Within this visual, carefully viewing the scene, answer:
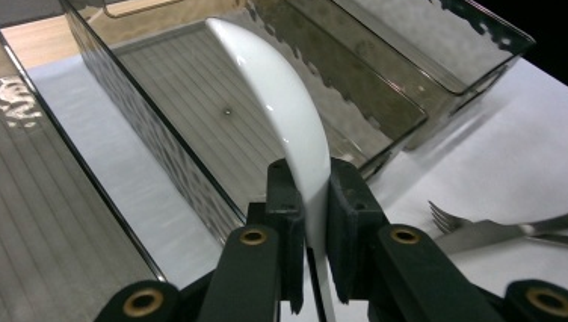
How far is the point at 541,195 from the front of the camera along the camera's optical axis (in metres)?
0.307

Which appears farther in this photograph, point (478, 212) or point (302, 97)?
point (478, 212)

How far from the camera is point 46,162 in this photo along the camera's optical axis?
0.238 m

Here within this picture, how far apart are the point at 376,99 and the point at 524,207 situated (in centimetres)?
17.6

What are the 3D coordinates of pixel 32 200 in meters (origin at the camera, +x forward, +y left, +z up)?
(0.221, 0.172, -0.027)

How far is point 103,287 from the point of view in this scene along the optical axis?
0.651 ft

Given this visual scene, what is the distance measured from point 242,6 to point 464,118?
26.1 cm

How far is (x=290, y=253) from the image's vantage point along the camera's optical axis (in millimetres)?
77

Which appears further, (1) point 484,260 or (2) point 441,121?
(2) point 441,121

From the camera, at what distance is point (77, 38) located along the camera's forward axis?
0.870ft

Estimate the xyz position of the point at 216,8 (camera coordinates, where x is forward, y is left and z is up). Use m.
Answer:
(0.358, 0.074, 0.167)

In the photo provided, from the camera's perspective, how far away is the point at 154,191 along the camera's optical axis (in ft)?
0.791

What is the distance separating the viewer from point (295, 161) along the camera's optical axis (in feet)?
0.297

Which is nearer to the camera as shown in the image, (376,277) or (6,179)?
(376,277)

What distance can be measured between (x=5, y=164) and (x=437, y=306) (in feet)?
0.947

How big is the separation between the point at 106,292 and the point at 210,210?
0.265 ft

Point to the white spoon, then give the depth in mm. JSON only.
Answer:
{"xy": [287, 109], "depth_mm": 92}

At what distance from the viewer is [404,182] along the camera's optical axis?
0.288 meters
